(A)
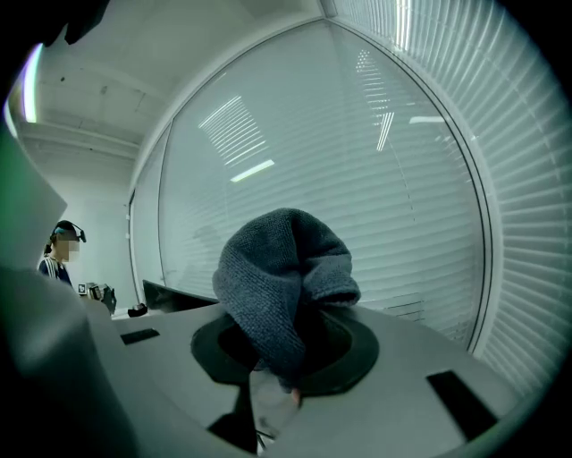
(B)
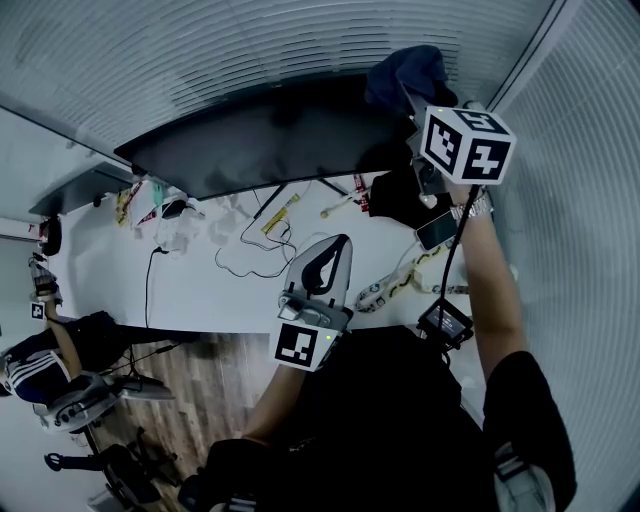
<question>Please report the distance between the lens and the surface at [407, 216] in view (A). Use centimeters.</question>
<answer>21.0cm</answer>
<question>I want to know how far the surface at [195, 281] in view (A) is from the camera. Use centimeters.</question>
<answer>49.8cm</answer>
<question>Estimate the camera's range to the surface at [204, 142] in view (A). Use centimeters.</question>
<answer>48.2cm</answer>
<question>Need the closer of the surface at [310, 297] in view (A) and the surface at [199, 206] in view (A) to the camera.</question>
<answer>the surface at [310, 297] in view (A)</answer>
